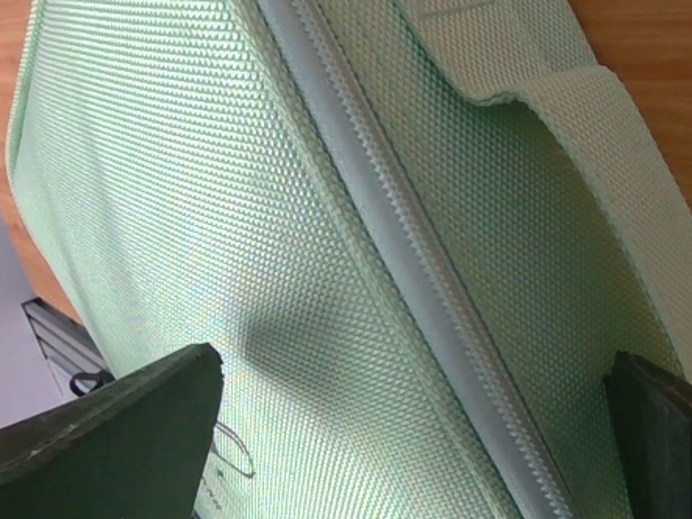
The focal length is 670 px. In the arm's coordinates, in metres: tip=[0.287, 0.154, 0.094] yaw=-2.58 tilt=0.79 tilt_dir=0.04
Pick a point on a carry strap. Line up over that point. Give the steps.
Carry strap: pixel (506, 63)
Spot straight below the gripper: (411, 363)
Offset right in the picture ≈ 0.004 m
Offset up in the picture ≈ 0.061 m
Picture right, in the arm's axes = (cos(yaw), sin(yaw)) = (cos(-2.58), sin(-2.58)) = (-0.846, -0.533)
Picture up, in the arm's axes = (-sin(yaw), cos(yaw)) = (0.533, -0.846)
Move = offset right × picture right + offset up × picture up = 0.004 × (-0.846, -0.533) + 0.061 × (0.533, -0.846) = (0.029, -0.054) m
Target = tip + move = (0.287, 0.154) + (0.029, -0.054) = (0.316, 0.100) m
Distance to move = √(0.029² + (-0.054)²) = 0.061 m
Lined up already (within 0.02 m)? 0.061 ≥ 0.02, so no
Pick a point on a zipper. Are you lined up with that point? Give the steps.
Zipper: pixel (388, 204)
Spot straight below the gripper: (411, 363)
Offset right in the picture ≈ 0.007 m, ignoring height (the point only appears left of the landing spot because of the viewpoint)
Offset up in the picture ≈ 0.044 m
Picture right, in the arm's axes = (cos(yaw), sin(yaw)) = (cos(-2.58), sin(-2.58)) = (-0.846, -0.533)
Picture up, in the arm's axes = (-sin(yaw), cos(yaw)) = (0.533, -0.846)
Move = offset right × picture right + offset up × picture up = 0.007 × (-0.846, -0.533) + 0.044 × (0.533, -0.846) = (0.018, -0.041) m
Target = tip + move = (0.287, 0.154) + (0.018, -0.041) = (0.305, 0.113) m
Distance to move = √(0.018² + (-0.041)²) = 0.045 m
Lined up (within 0.02 m)? 0.045 ≥ 0.02, so no
